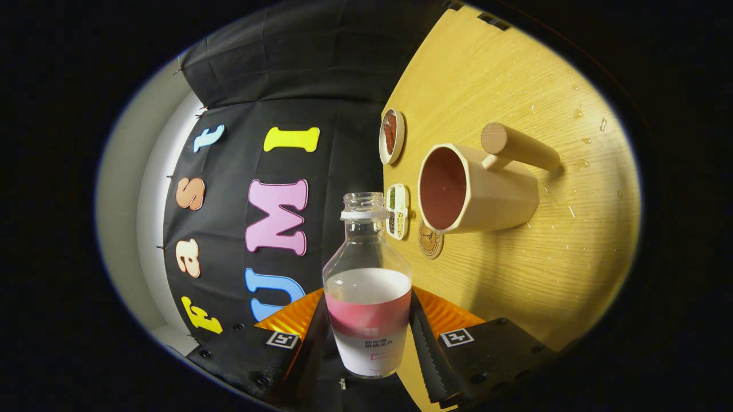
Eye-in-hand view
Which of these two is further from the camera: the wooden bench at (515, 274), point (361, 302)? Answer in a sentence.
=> The wooden bench at (515, 274) is further away.
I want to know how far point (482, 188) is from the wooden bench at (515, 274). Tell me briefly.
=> ~12.2 centimetres
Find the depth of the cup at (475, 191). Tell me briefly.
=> About 10.3 centimetres from the camera.
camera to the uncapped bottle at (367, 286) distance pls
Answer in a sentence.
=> The depth is 10.1 centimetres.
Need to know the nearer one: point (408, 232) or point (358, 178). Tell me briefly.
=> Looks like point (408, 232).
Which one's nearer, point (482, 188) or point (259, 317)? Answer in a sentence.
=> That would be point (482, 188).
